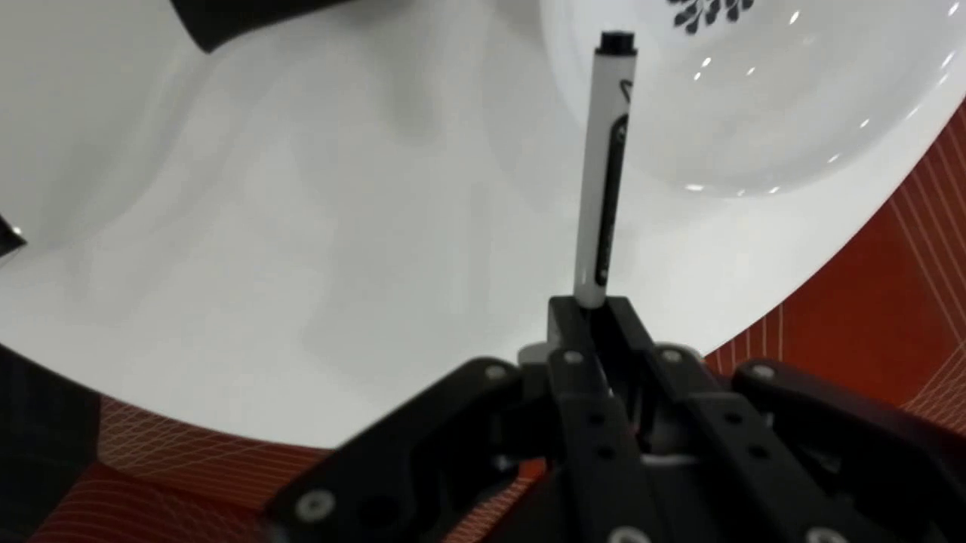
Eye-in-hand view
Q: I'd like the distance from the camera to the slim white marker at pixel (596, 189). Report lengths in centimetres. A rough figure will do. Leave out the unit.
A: 14
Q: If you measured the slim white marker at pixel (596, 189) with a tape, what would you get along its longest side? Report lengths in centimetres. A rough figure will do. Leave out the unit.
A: 7
